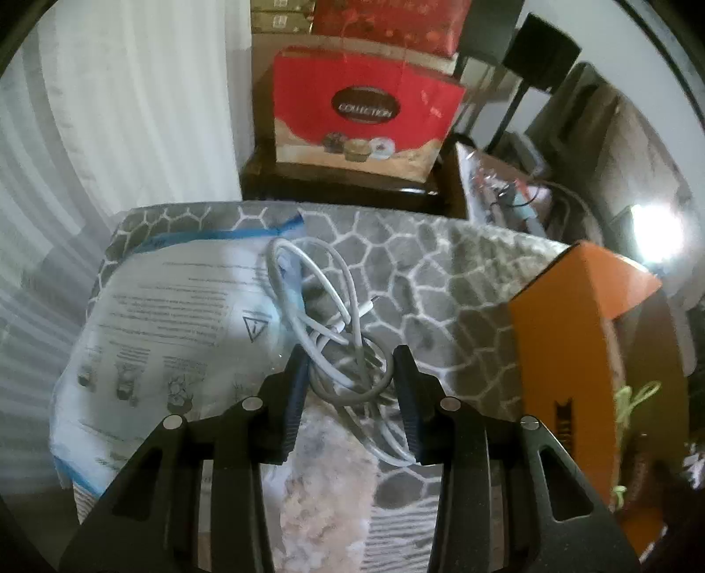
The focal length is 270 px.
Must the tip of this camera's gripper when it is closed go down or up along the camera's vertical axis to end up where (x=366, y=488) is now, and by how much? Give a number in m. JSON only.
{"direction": "down", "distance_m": 0.069}

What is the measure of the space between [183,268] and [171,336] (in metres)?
0.051

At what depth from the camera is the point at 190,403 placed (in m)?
0.102

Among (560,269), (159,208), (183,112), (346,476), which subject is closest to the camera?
(346,476)

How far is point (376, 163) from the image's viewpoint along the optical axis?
1.684ft

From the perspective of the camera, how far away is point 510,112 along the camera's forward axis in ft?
2.038

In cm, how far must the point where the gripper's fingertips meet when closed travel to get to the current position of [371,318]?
6.2

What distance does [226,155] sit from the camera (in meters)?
0.357

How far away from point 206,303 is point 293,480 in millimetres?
106

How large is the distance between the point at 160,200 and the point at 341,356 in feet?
1.027

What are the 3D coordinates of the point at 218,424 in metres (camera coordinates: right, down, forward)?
(-0.042, 0.044, 0.071)

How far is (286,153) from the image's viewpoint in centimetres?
49.3

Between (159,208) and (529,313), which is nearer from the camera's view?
(529,313)

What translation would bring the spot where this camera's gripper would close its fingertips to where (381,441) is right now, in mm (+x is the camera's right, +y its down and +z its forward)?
(19, 60, 13)

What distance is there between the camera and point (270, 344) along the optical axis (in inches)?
5.42

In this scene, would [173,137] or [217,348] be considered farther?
[173,137]

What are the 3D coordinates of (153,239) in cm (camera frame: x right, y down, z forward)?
(-15.4, -3.5, 17.2)

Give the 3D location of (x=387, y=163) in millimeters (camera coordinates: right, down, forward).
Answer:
(76, -245, 513)

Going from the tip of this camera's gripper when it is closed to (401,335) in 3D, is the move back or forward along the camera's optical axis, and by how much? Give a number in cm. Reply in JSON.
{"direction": "forward", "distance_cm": 5.6}

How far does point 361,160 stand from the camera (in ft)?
1.671

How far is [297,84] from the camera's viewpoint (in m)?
0.354

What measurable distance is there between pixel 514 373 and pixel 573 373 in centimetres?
6.3

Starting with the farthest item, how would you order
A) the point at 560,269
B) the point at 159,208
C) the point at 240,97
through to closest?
the point at 240,97
the point at 159,208
the point at 560,269

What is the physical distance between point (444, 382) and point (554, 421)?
0.089 metres

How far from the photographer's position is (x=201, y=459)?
2.50 inches

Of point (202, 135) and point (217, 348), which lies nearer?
point (217, 348)

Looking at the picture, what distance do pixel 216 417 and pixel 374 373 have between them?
0.088 meters
